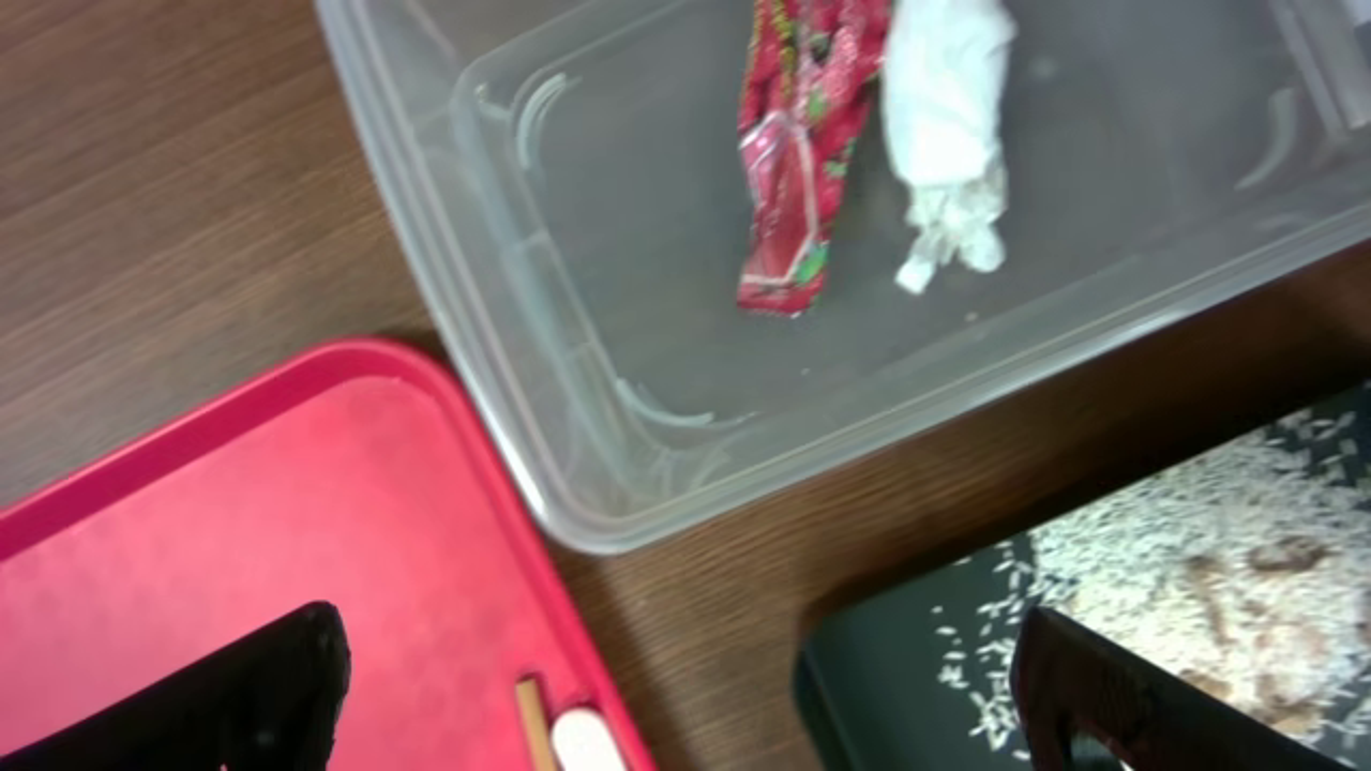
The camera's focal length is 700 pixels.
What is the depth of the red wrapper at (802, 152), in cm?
25.0
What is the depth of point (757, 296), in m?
0.253
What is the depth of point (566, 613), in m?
0.252
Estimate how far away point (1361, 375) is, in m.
0.258
